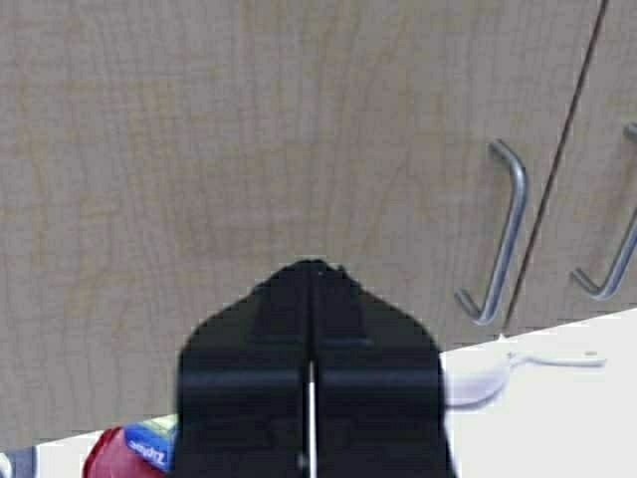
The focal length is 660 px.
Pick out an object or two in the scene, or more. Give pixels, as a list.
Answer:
- handle (509,236)

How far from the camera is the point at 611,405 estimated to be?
69.5cm

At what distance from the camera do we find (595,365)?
73.8 centimetres

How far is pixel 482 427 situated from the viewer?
672 millimetres

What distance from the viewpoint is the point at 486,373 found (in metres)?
0.696

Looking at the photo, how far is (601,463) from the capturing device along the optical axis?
640mm

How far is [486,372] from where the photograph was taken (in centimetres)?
69.6

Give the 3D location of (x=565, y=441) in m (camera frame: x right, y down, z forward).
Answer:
(0.244, 0.185, 0.659)

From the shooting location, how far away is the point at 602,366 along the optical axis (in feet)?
2.417

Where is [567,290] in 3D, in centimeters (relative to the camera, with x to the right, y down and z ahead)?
(13.7, 1.9, 36.7)

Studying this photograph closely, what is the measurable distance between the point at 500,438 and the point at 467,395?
2.25 inches

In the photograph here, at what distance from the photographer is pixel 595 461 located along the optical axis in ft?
2.106
